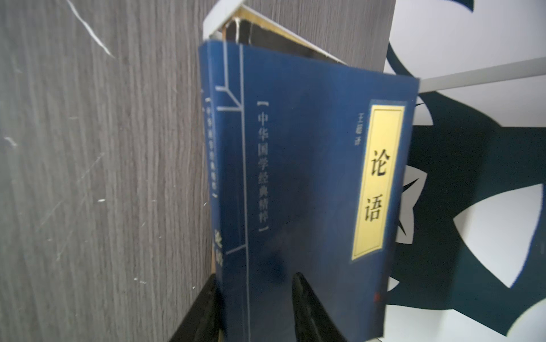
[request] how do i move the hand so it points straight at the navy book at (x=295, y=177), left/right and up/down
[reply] 1.7 cm to the right, 4.6 cm up
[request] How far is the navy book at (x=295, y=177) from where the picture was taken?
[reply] 8.8 cm
